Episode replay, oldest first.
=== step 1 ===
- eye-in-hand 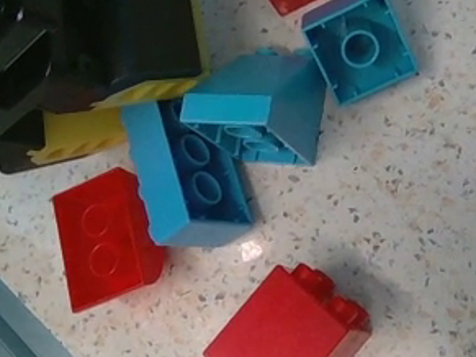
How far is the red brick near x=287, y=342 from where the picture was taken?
19.5cm

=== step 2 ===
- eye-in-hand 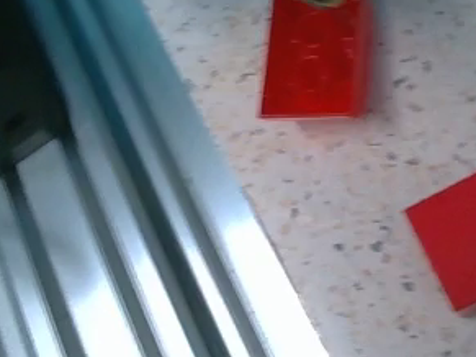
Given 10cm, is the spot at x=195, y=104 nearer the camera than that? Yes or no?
no

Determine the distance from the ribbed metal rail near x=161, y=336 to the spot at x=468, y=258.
11.6cm

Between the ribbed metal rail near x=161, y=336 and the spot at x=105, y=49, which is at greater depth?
the spot at x=105, y=49

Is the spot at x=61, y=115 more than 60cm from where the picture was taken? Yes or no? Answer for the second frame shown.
no

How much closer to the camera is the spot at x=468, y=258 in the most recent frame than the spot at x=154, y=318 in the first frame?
8.7cm

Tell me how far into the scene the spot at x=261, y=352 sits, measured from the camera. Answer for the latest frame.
21.5cm

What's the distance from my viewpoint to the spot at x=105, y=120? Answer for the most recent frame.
26.6cm

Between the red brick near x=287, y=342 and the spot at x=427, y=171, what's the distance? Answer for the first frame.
7.9cm

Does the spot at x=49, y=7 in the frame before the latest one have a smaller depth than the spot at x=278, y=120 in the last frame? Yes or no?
yes

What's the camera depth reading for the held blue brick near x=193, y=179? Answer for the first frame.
23.0cm

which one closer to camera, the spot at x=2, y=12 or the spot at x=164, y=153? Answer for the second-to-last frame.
the spot at x=2, y=12

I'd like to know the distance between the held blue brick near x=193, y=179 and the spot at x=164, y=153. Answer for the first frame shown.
1.4cm

